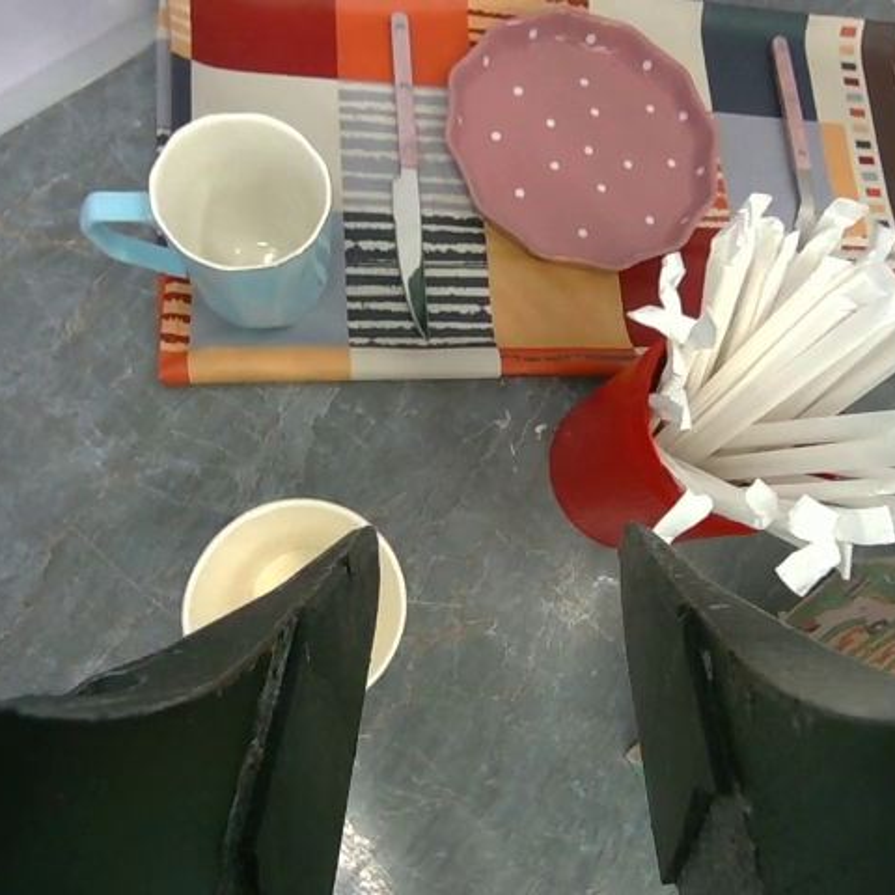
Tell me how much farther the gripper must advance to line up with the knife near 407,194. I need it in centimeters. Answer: 35.2 centimeters
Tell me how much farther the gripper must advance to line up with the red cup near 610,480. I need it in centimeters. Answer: 14.5 centimeters
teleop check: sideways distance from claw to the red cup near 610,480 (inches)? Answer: right 2.2 inches
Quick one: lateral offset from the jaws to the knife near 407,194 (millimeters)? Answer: left 63 millimeters
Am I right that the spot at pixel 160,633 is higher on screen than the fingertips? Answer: no
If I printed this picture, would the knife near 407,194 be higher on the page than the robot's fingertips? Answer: yes
